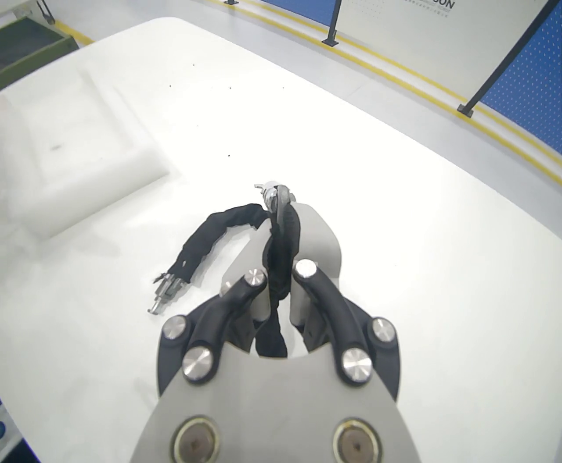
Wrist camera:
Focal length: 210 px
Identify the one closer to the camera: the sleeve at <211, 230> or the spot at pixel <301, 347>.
The spot at pixel <301, 347>
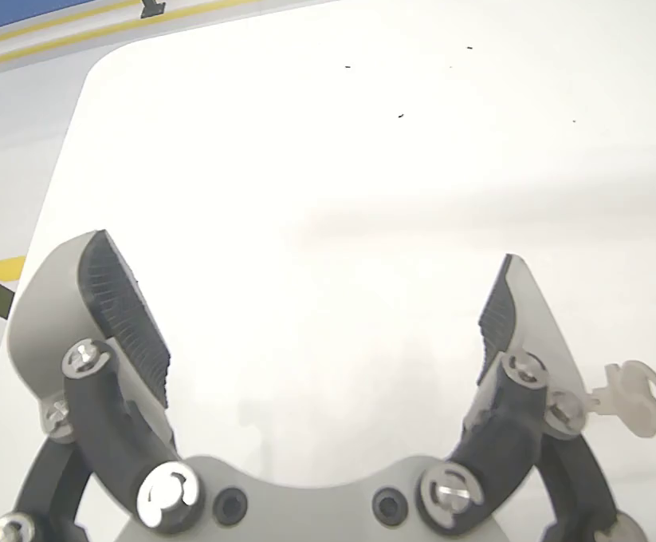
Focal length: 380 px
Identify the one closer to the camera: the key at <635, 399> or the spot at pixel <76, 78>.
The key at <635, 399>
